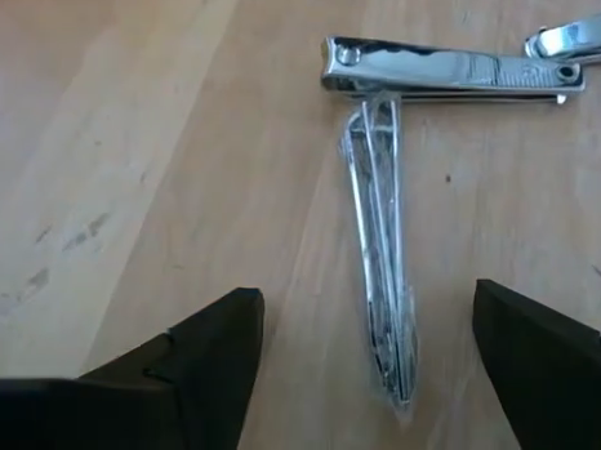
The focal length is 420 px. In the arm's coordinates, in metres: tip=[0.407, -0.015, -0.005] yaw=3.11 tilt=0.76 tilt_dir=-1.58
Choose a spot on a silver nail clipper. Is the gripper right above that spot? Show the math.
Silver nail clipper: at (448, 68)
Where the gripper would land: (366, 294)
Error right in the picture: about 0.026 m
Error up in the picture: about 0.067 m
Picture right, in the arm's axes = (cos(yaw), sin(yaw)) = (cos(3.11), sin(3.11)) = (-1.000, 0.032)
Picture up, in the arm's axes = (-sin(yaw), cos(yaw)) = (-0.032, -1.000)
Move = error right * picture right + error up * picture up = 0.026 * (-1.000, 0.032) + 0.067 * (-0.032, -1.000) = (-0.028, -0.066) m
New position = tip + move = (0.407, -0.015) + (-0.028, -0.066) = (0.379, -0.081) m
Length of the move = sqrt((-0.028)^2 + (-0.066)^2) = 0.072 m
Lined up (within 0.02 m)? 0.072 >= 0.02, so no
